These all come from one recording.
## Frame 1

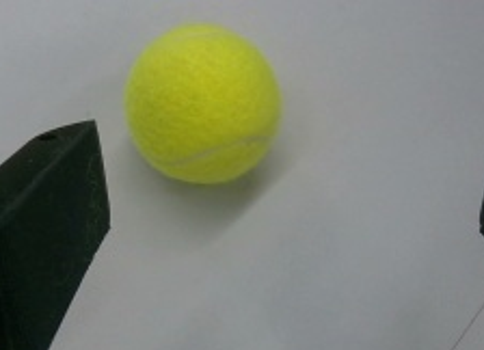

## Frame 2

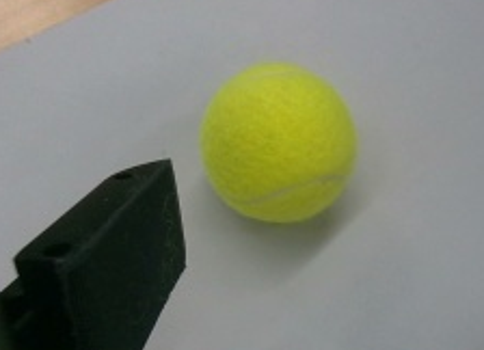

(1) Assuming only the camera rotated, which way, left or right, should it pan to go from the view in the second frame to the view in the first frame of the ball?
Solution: Right
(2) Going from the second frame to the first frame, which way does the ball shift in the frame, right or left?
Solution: Left
